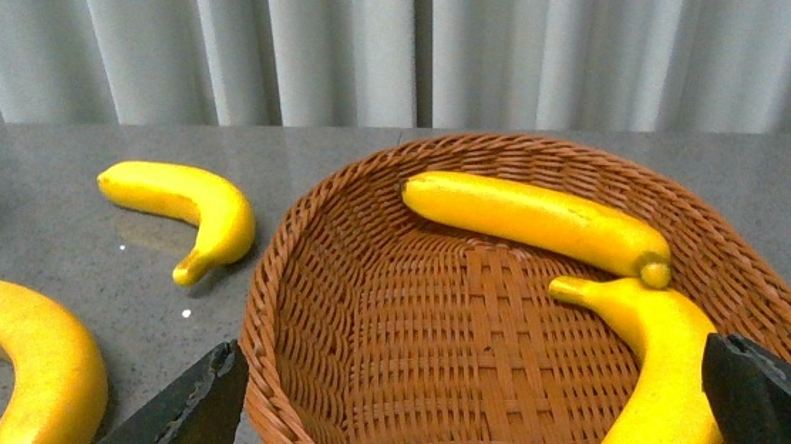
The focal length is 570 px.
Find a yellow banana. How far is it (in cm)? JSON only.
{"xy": [564, 224], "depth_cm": 36.0}
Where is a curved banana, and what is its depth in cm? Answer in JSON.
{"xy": [49, 423], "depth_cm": 24.0}
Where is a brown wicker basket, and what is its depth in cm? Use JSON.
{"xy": [431, 402], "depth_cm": 27.9}
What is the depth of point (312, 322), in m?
0.298
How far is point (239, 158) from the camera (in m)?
0.565
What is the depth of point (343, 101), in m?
0.659
